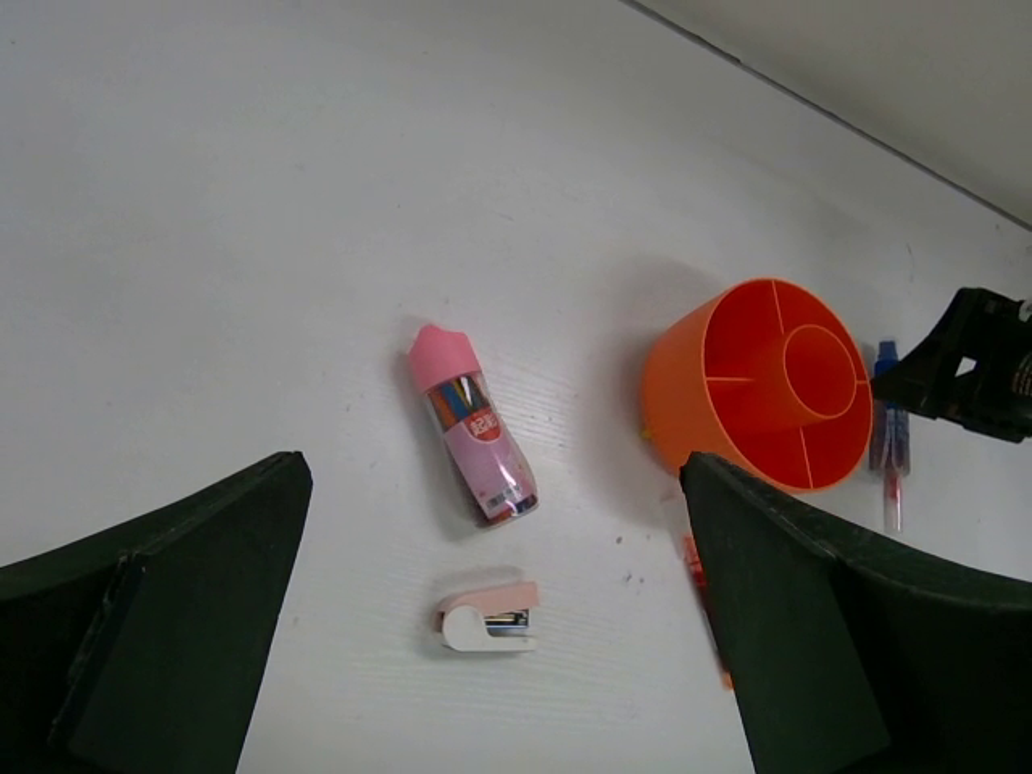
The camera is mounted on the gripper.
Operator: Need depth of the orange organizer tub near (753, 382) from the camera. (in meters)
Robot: Roughly 0.398 meters
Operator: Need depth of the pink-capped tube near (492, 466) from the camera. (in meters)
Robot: Roughly 0.381 meters
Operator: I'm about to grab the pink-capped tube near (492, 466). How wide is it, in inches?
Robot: Roughly 1.4 inches
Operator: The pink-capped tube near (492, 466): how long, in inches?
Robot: Roughly 5.1 inches
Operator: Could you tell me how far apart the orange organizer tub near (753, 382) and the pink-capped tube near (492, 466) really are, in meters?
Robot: Roughly 0.173 meters
